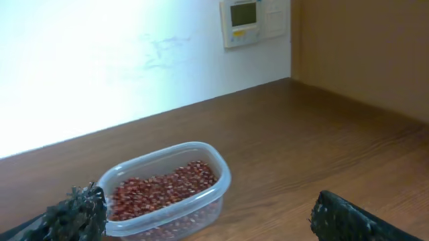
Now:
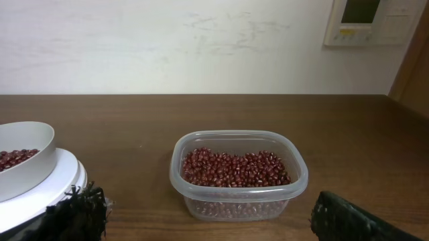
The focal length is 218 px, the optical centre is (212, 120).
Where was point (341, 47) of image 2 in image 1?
[240, 47]
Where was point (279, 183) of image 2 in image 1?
[209, 186]
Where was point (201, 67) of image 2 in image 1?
[117, 96]
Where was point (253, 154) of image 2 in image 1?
[182, 167]
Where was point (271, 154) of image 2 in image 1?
[198, 162]
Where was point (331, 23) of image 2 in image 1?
[224, 28]
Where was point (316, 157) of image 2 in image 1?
[243, 149]
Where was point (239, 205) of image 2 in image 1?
[176, 222]
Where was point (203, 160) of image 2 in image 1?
[132, 191]
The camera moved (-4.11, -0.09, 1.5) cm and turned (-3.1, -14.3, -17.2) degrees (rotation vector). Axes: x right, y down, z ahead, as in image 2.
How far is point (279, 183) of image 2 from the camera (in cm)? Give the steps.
Match in image 1: (209, 186)
Lens distortion: small
Without the rotation = (209, 186) rotated by (3.1, 14.3, 17.2) degrees = (245, 179)
Shift in x = 245 - 279 = -34 px
Pixels from centre = 245 - 212 = 33 px
Depth = (focal length * move right - pixels from centre * move ahead) / shift = (218 * (-4.11) - 33 * 1.5) / (-34) = (-895.98 - 49.5) / (-34) = -945.48 / (-34) = 27.8 cm
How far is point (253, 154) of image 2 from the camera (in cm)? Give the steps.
Match in image 1: (182, 167)
Lens distortion: small
Without the rotation = (182, 167) rotated by (3.1, 14.3, 17.2) degrees = (225, 152)
Shift in x = 225 - 253 = -28 px
Pixels from centre = 225 - 212 = 13 px
Depth = (focal length * move right - pixels from centre * move ahead) / shift = (218 * (-4.11) - 13 * 1.5) / (-28) = (-895.98 - 19.5) / (-28) = -915.48 / (-28) = 32.7 cm
